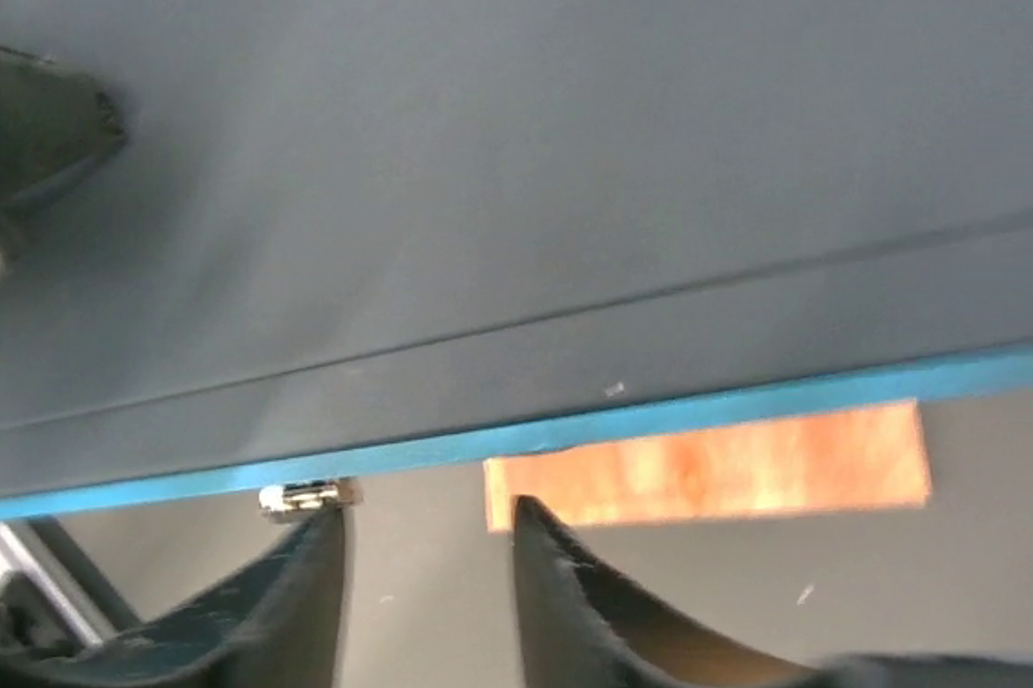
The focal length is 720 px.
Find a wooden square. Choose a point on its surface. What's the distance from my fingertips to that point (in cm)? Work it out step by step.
Where the fingertips would meet: pixel (430, 510), depth ≈ 14.9 cm
Wooden square: pixel (705, 471), depth ≈ 37.9 cm
Ahead = object depth − fingertip depth = 37.9 − 14.9 = 23.0 cm
Right of the fingertips ≈ 14.0 cm
Down from the fingertips ≈ 1.1 cm
Total distance = √(ahead² + right² + down²) = √(23.0² + 14.0² + 1.1²) = 26.9 cm
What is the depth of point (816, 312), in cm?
9.8
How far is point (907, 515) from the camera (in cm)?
34.7
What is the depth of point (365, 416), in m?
0.126
